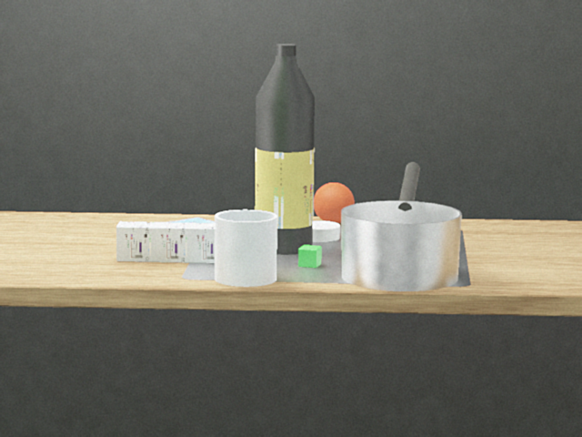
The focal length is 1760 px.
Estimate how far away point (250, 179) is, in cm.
319.7
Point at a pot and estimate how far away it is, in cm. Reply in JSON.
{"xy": [401, 245], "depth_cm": 240.8}
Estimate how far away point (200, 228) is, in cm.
256.9
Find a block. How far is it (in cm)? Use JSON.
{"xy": [309, 256], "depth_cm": 255.5}
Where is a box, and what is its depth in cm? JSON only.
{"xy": [165, 242], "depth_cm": 257.4}
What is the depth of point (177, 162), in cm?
319.4
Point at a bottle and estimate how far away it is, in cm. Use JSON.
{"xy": [285, 151], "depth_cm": 261.0}
